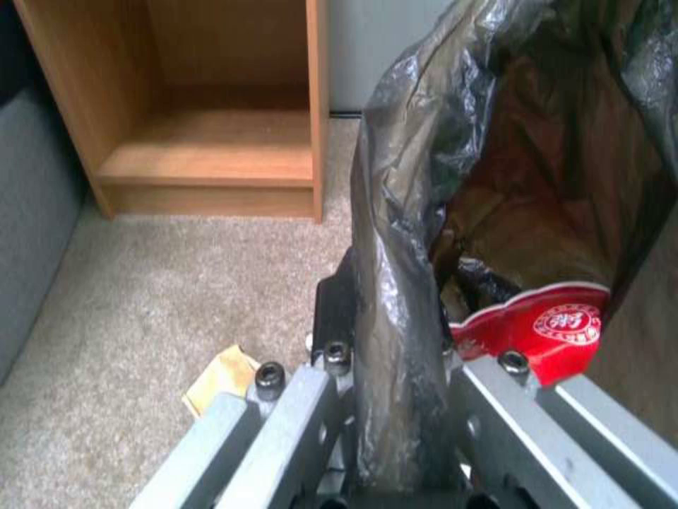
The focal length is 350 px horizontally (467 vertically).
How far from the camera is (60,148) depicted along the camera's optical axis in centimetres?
55.0

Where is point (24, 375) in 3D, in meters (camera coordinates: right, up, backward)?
(-0.397, -0.110, -0.438)

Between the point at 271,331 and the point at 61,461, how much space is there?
250mm

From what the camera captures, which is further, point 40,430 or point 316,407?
point 40,430

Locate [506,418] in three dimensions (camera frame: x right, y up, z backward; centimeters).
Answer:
(3.8, -2.7, -7.9)

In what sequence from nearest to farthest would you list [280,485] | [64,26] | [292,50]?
[280,485] < [64,26] < [292,50]

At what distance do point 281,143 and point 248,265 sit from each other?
20.0 cm

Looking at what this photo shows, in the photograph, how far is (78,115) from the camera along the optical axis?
0.55m

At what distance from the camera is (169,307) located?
505 millimetres

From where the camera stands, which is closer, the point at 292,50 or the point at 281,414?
the point at 281,414

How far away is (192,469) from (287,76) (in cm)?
81.6

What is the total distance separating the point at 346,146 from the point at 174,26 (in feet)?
1.37

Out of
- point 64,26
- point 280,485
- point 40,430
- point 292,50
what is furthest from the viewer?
point 292,50

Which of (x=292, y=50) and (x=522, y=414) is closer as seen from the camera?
(x=522, y=414)

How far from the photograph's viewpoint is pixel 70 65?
1.747ft

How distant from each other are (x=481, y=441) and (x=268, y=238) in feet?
1.75

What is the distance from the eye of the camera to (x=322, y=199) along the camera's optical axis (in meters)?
0.62

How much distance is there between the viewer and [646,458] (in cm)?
7.1

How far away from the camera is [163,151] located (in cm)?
63.7

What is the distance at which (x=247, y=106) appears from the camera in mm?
742

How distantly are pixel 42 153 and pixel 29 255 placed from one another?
0.386ft

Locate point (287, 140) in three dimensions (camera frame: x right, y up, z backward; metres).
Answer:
(-0.099, 0.167, -0.665)

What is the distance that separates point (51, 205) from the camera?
1.700 feet
